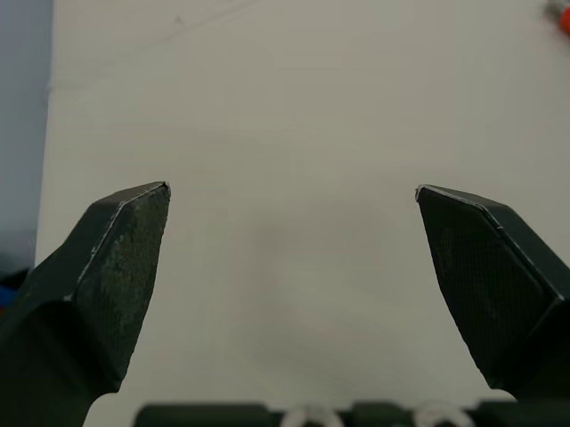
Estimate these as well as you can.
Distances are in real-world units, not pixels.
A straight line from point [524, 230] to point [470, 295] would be 1.7cm long.
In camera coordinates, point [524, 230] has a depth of 6.6cm.
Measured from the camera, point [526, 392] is 6.1cm away.
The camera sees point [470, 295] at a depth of 7.3cm.
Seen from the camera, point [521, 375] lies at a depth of 6.2cm.
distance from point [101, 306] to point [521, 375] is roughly 7.5cm
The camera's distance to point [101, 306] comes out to 6.0cm.
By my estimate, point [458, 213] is 7.9cm from the camera.
